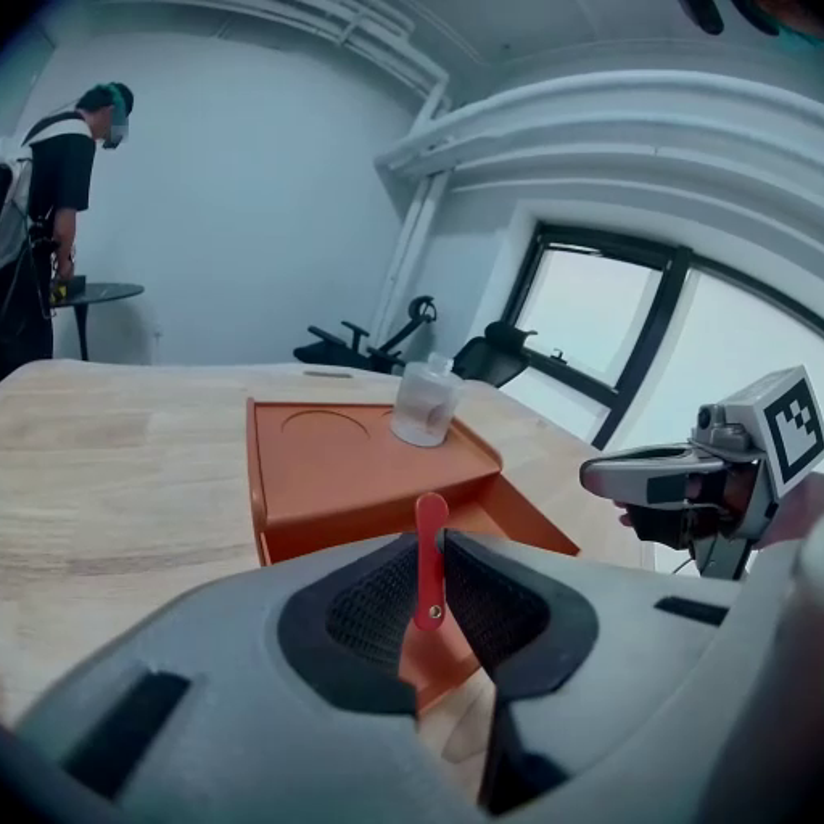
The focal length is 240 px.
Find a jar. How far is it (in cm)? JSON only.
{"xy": [425, 401], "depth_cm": 23.3}
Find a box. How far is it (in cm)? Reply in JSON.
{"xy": [369, 467], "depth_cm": 19.8}
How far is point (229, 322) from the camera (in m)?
1.470
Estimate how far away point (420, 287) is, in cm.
178.9
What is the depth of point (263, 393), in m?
0.366
